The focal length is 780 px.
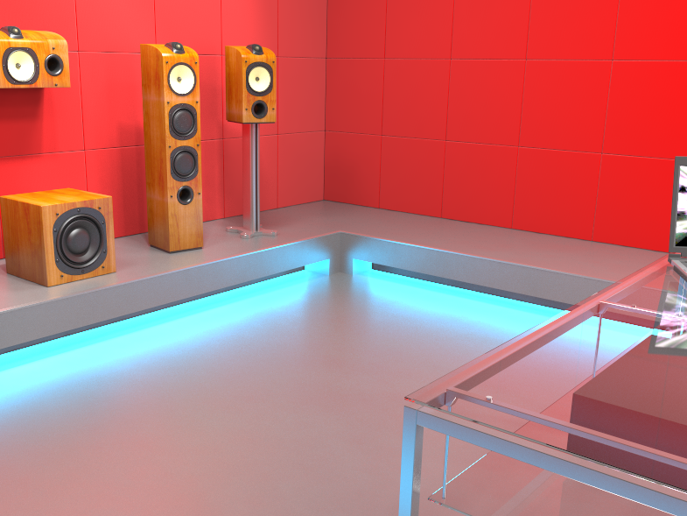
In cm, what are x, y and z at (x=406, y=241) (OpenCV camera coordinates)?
(36, -9, 441)

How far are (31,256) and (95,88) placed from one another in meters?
1.12

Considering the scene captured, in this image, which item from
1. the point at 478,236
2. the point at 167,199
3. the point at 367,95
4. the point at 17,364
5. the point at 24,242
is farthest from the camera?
the point at 367,95

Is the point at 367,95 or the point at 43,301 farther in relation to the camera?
the point at 367,95

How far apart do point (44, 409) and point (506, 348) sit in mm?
1894

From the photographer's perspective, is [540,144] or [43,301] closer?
[43,301]

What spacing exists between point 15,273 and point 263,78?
1685 mm

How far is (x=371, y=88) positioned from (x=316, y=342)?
239 cm

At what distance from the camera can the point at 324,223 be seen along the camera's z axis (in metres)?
4.85

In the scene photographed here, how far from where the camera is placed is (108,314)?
3.40 meters

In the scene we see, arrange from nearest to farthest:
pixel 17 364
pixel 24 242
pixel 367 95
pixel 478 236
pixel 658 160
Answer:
pixel 17 364, pixel 24 242, pixel 658 160, pixel 478 236, pixel 367 95

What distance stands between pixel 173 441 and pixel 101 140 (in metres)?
2.17

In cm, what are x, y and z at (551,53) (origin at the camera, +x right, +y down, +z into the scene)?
(118, -115, 449)

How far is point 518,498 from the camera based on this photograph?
4.42 ft

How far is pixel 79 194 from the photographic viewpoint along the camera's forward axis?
11.7 feet

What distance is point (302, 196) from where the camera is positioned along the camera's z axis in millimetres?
5522

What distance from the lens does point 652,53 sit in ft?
13.7

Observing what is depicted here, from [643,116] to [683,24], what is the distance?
49cm

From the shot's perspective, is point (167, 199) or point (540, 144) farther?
point (540, 144)

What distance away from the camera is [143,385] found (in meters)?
2.96

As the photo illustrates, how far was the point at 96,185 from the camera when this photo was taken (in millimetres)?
4161

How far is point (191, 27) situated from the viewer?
450cm

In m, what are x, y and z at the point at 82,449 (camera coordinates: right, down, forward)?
(-0.84, 0.61, 2.44)
